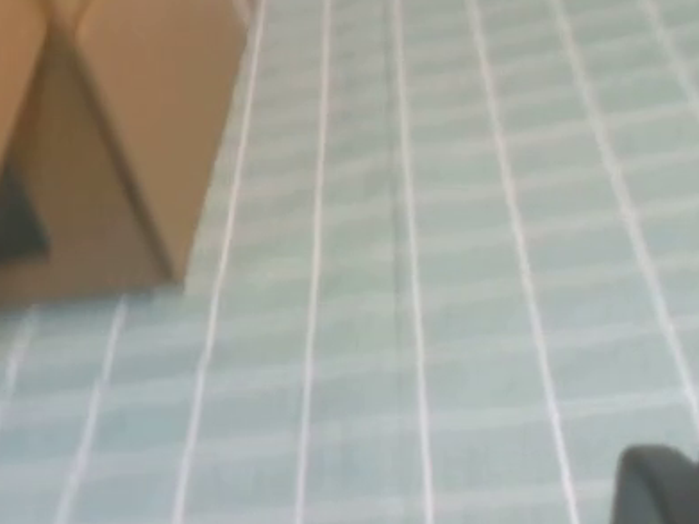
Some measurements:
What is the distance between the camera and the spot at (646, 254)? The camera is 46.1 cm from the spot at (646, 254).
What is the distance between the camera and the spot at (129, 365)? The camera is 47.0 cm from the spot at (129, 365).
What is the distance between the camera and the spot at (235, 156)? The camera is 60.1 cm from the spot at (235, 156).
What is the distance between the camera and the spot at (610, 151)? The camera is 52.8 cm from the spot at (610, 151).
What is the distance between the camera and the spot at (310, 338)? The camera is 46.0 cm from the spot at (310, 338).
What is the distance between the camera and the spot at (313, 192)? The camera is 55.4 cm from the spot at (313, 192).
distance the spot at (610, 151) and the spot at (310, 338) approx 17.7 cm
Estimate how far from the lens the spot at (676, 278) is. 44.6 cm.
